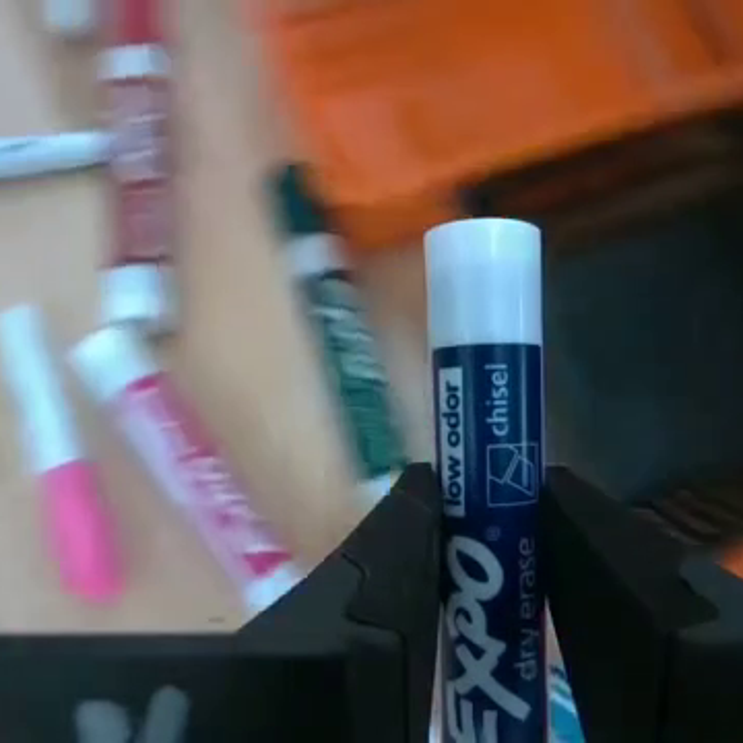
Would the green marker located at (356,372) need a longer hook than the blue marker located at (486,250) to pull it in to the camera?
Yes

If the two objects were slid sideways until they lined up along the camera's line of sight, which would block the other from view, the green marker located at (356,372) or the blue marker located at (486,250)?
The blue marker

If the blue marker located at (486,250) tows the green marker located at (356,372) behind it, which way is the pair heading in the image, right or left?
Right

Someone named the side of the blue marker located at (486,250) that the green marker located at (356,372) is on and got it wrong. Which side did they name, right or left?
Right

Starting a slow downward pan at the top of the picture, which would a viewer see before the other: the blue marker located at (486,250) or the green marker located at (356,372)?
The blue marker

